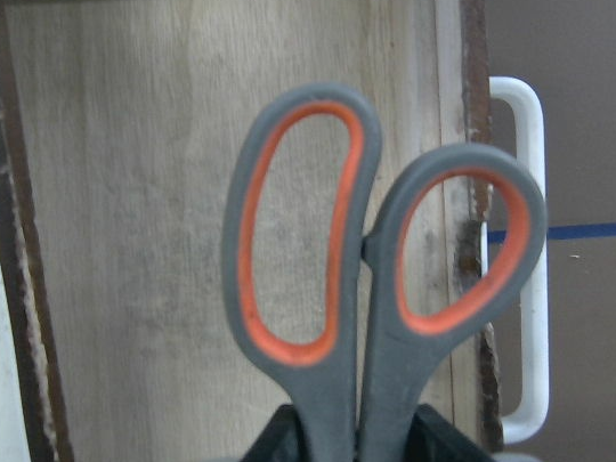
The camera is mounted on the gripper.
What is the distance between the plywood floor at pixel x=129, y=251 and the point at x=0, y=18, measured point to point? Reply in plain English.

I get 11.7 centimeters.

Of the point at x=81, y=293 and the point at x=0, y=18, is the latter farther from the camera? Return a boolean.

False

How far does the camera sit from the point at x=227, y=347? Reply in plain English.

That's 26.9 centimeters.

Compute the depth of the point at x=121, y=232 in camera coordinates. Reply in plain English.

Maybe 26.2 centimeters.

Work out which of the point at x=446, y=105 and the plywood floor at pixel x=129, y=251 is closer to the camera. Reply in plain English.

The point at x=446, y=105 is closer.

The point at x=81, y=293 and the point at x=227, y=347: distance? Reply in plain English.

Roughly 7.7 centimeters in a straight line.

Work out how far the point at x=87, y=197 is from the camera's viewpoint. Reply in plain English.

26.1 centimeters.

